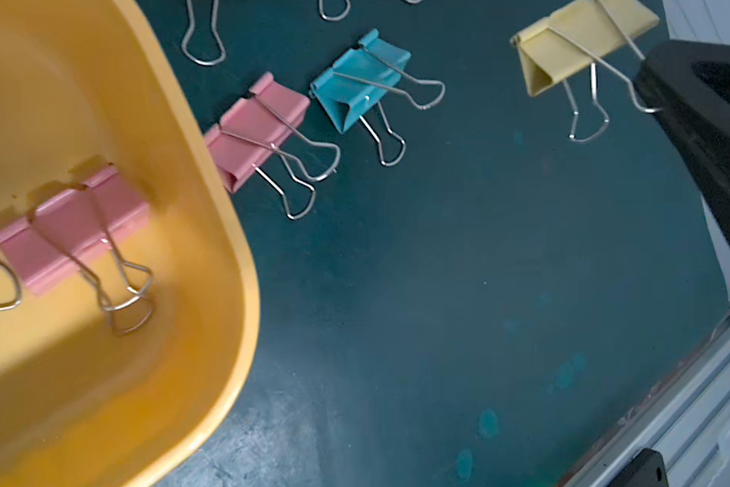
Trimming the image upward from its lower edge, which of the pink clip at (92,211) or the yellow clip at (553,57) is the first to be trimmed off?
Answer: the pink clip
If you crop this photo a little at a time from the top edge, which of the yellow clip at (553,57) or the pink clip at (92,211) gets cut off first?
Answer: the yellow clip
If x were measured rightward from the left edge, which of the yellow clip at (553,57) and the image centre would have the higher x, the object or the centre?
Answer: the object
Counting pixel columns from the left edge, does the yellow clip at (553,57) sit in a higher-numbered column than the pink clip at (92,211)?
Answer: yes
